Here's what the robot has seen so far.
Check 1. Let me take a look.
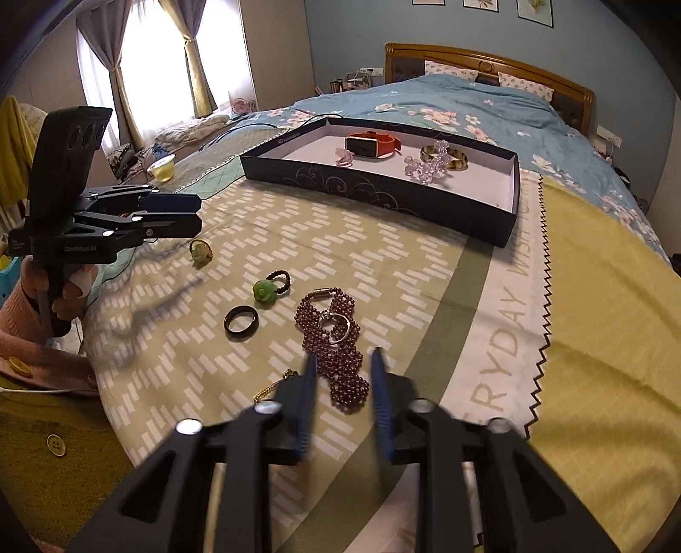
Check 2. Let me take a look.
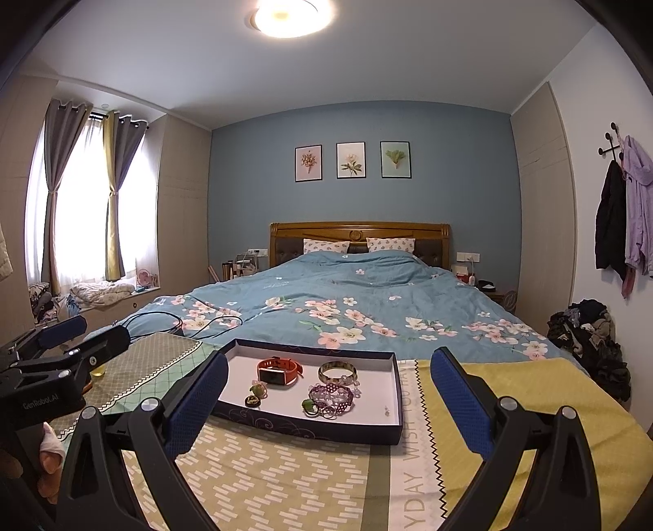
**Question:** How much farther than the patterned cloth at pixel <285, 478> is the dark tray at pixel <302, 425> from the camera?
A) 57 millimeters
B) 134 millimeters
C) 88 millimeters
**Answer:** A

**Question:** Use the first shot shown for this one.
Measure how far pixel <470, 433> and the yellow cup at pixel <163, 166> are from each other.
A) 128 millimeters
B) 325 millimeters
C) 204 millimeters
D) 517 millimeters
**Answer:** D

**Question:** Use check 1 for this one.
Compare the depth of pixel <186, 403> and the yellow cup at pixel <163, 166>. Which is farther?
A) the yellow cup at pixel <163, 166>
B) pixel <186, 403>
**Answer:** A

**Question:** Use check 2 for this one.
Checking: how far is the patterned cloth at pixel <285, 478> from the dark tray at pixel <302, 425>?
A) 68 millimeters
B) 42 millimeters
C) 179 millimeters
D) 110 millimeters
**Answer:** A

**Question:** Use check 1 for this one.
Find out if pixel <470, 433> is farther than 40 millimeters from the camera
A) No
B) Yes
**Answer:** B

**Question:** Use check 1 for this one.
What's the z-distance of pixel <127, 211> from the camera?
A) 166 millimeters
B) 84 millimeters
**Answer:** A

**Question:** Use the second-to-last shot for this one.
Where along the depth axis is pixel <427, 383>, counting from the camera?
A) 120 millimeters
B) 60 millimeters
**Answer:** A

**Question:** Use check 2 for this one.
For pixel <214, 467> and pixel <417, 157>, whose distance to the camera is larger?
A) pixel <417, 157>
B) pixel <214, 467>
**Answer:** A

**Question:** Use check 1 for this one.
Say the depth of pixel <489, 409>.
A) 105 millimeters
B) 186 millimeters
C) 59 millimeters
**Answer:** A

